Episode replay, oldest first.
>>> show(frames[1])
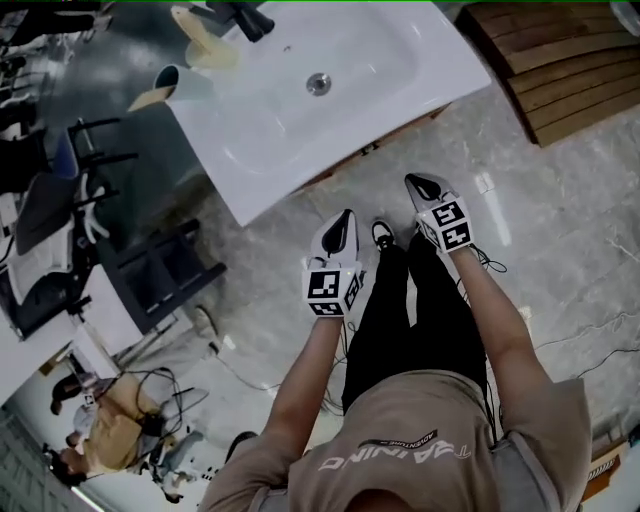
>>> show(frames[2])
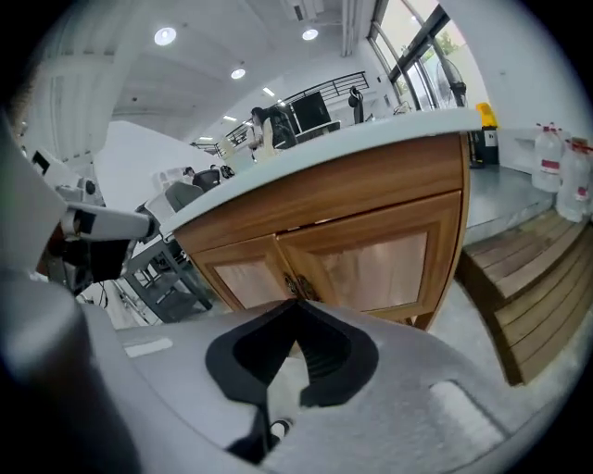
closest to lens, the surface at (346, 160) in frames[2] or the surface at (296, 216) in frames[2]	surface at (346, 160) in frames[2]
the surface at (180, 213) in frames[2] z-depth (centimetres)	21.8
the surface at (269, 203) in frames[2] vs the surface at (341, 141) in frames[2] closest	surface at (341, 141) in frames[2]
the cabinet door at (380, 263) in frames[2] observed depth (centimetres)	18.9
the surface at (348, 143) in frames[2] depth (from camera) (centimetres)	11.3
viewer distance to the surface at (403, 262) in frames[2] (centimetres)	18.0
